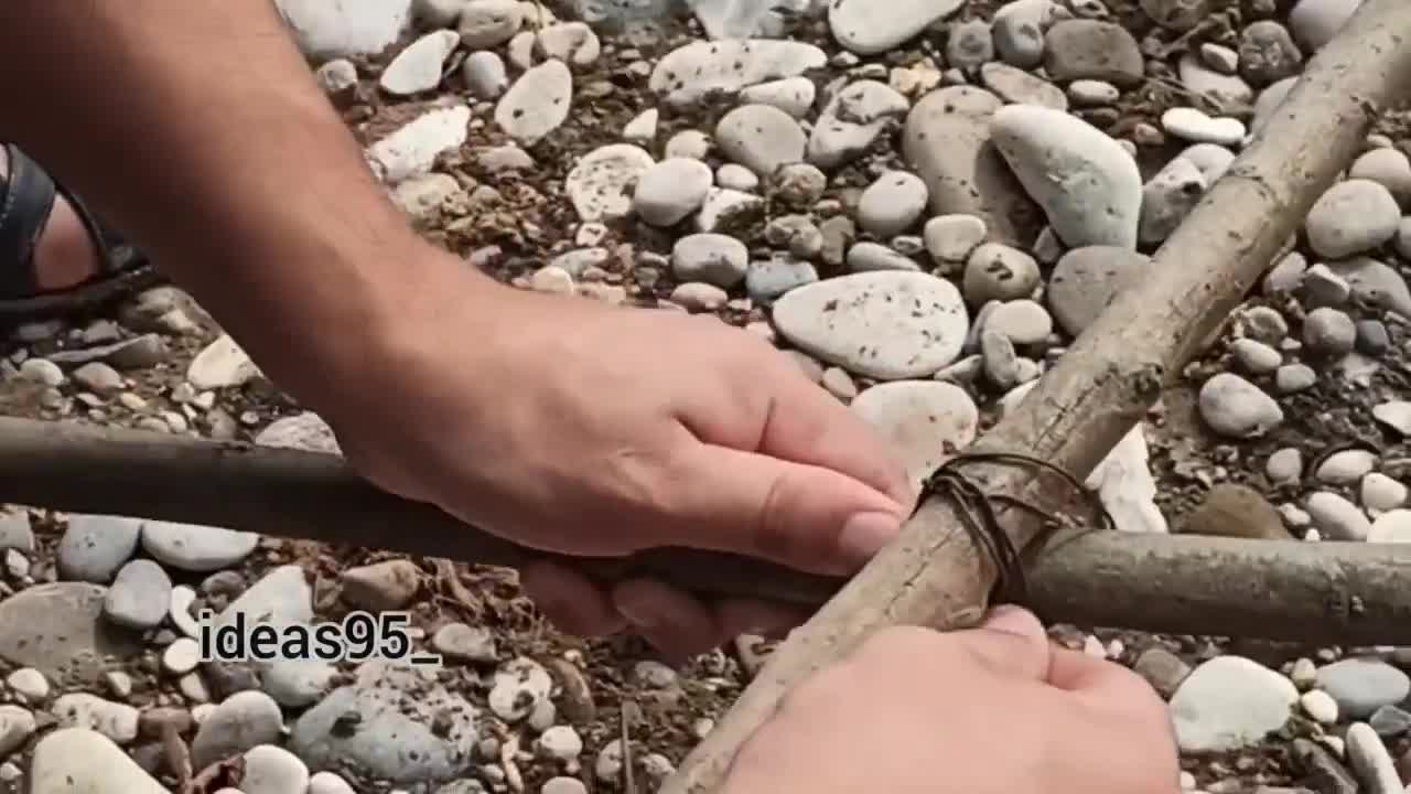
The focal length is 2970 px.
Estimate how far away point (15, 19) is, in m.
0.85
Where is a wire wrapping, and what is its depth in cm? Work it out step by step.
Location: (988, 516)
Edges: (944, 462), (1027, 583)
Size in the image = √((1027 - 944)² + (583 - 462)²) = 147 px
Physical size ≈ 4.0 cm
Depth = focal length · physical size / size in the image = 2970 · 4.0 / 147 = 80.8 cm
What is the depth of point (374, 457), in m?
0.87
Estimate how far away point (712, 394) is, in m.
0.87
